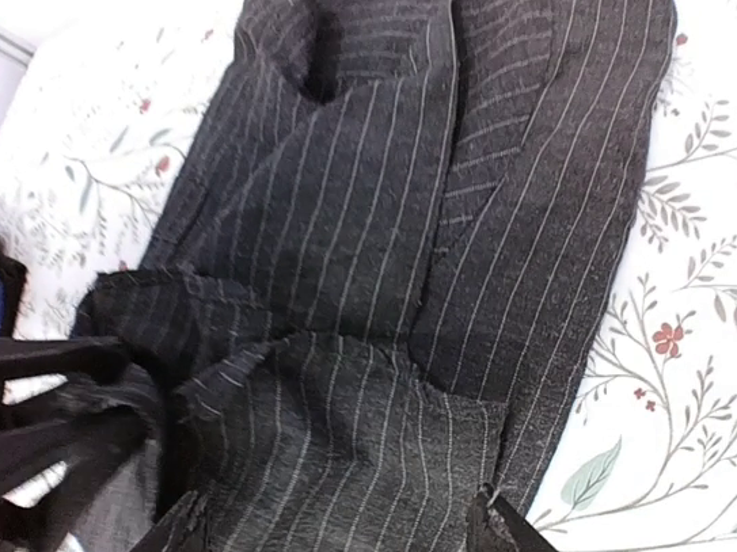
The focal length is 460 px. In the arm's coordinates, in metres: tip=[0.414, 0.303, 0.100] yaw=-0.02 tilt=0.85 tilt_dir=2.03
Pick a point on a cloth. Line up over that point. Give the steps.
Cloth: pixel (361, 304)
Spot straight below the gripper: (426, 470)
Gap right in the picture: about -0.021 m
Gap up in the picture: about 0.063 m
Picture right, in the arm's axes = (cos(yaw), sin(yaw)) = (cos(-0.02), sin(-0.02)) = (1.000, -0.020)
Picture up, in the arm's axes = (-sin(yaw), cos(yaw)) = (0.020, 1.000)
Move = gap right * picture right + gap up * picture up = -0.021 * (1.000, -0.020) + 0.063 * (0.020, 1.000) = (-0.020, 0.063) m
Goal = tip + move = (0.414, 0.303) + (-0.020, 0.063) = (0.394, 0.366) m
Distance to move = sqrt((-0.020)^2 + 0.063^2) = 0.066 m
Lined up to begin with (within 0.02 m)? 0.066 >= 0.02, so no
